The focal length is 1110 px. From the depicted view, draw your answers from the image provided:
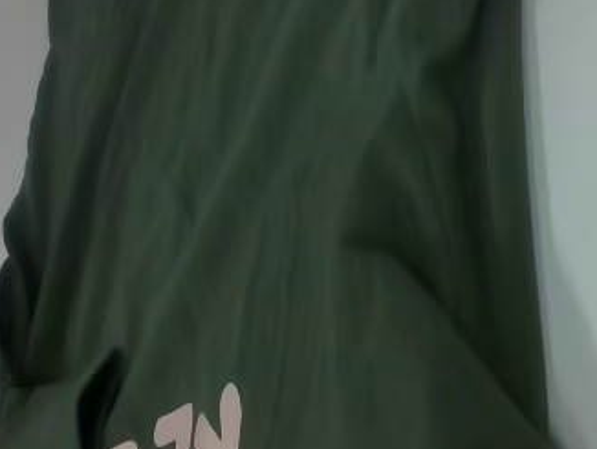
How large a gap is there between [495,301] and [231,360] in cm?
14.4

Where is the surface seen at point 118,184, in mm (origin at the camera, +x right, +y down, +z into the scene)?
(-90, -20, 569)

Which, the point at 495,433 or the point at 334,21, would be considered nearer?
the point at 495,433

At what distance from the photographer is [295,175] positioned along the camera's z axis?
384 mm

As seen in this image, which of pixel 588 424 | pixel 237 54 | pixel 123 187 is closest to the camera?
pixel 588 424

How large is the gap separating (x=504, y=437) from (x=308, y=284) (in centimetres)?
10.6

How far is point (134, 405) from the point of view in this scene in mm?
458

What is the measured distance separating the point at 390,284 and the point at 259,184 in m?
0.120

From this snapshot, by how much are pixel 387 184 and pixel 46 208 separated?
398 millimetres

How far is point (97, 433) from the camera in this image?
0.474m

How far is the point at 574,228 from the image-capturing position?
0.874 feet

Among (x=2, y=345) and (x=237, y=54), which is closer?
(x=237, y=54)

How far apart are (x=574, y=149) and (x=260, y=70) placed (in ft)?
0.613

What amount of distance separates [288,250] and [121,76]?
10.73 inches

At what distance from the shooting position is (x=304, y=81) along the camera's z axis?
40.4 cm

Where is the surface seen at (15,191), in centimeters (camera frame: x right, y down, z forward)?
(-19.7, -2.3, 79.9)

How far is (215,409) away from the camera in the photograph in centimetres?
39.6

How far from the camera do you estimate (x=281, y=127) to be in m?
0.411

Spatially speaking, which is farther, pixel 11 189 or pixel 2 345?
pixel 11 189

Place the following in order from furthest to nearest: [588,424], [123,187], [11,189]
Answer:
[11,189], [123,187], [588,424]

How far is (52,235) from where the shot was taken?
62.5 centimetres

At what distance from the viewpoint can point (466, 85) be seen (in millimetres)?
305

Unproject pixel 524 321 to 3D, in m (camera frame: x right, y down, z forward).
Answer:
(0.056, 0.024, 0.270)
